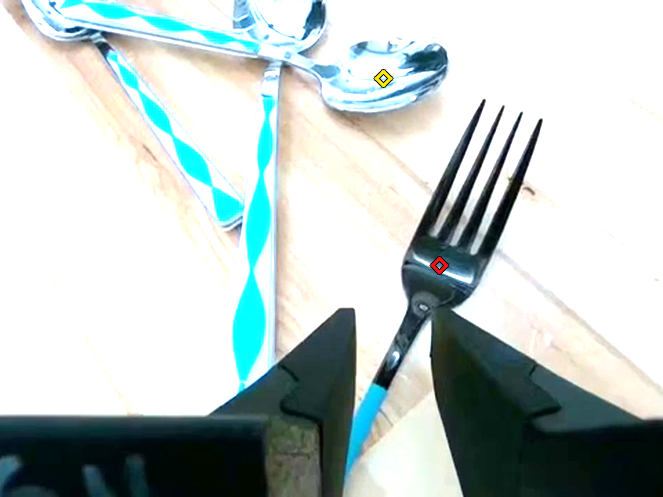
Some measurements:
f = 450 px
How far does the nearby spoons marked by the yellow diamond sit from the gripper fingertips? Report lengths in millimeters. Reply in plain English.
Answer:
From the fingertips, the distance to the nearby spoons marked by the yellow diamond comes to 93 mm.
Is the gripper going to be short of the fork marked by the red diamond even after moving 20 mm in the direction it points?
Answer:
Yes.
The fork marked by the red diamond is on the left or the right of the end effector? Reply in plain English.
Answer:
With respect to the fingers, the fork marked by the red diamond is located on the right.
